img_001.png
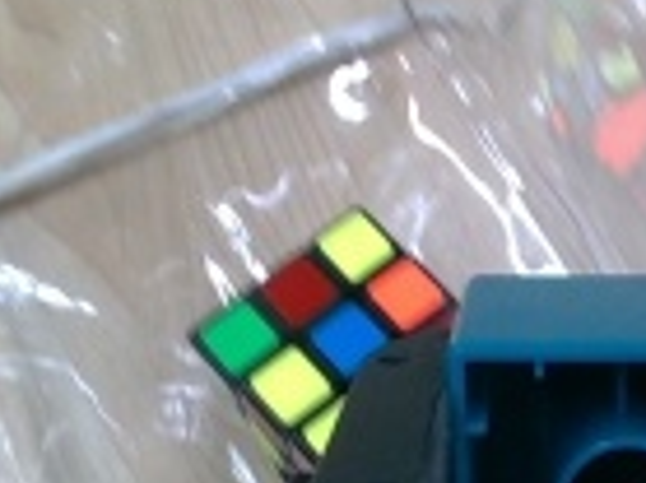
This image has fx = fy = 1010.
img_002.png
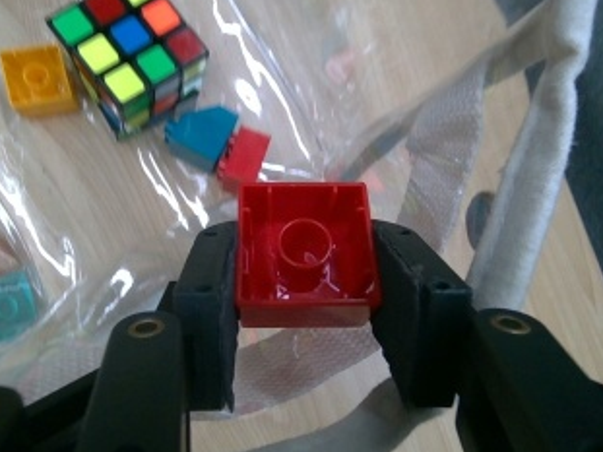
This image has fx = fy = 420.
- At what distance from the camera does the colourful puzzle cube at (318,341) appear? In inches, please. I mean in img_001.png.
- Approximately 9.9in.
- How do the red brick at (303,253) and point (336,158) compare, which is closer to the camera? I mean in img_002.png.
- The red brick at (303,253).
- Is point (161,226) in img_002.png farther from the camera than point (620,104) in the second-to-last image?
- No.
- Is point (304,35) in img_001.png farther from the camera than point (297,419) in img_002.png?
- Yes.
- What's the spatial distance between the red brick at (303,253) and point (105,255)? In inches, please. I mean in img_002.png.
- Approximately 6.9in.
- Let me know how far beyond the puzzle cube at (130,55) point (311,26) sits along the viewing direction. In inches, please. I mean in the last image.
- Approximately 3.8in.
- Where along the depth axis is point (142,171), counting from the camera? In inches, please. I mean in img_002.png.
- Approximately 9.8in.
